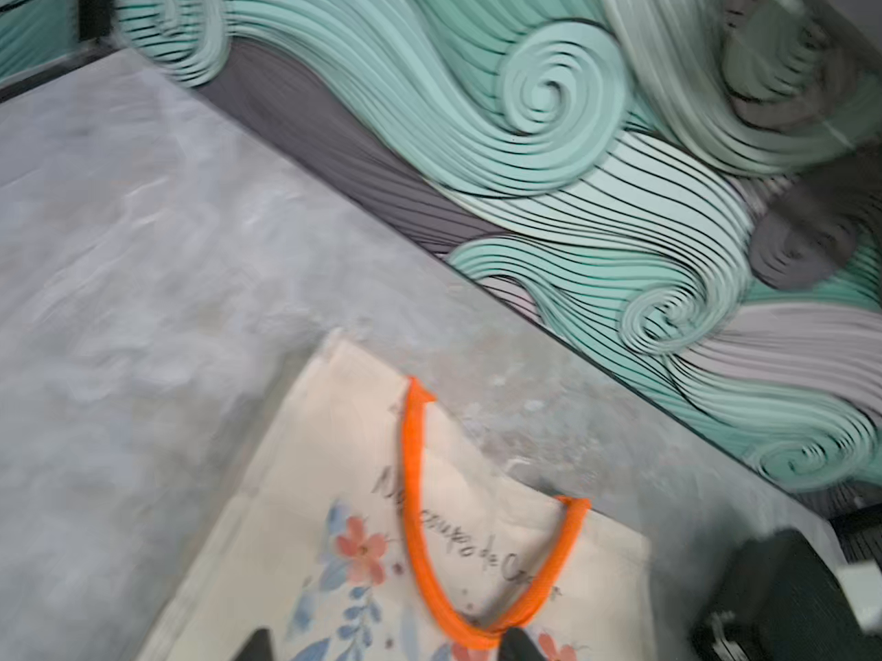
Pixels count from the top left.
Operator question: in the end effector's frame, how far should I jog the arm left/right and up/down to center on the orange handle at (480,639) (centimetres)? The gripper should go 5.9 cm right and 18.5 cm down.
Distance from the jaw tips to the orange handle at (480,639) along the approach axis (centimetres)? Approx. 13.1 cm.
